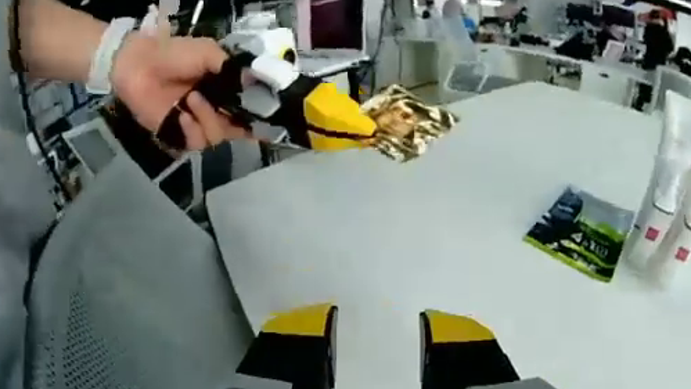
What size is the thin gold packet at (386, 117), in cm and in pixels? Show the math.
Real size ≈ 5.3 cm
Opposite edges: (363, 105), (431, 141)
Size in pixels = √((431 - 363)² + (141 - 105)²) = 77 px
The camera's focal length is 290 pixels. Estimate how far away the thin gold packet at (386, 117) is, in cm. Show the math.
Depth = focal length × real size / size in pixels = 290 × 5.3 / 77 = 20.0 cm
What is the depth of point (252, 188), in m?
0.434
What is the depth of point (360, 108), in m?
0.197
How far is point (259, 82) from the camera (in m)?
0.190
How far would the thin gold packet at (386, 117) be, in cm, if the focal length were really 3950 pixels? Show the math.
Depth = focal length × real size / size in pixels = 3950 × 5.3 / 77 = 271.9 cm
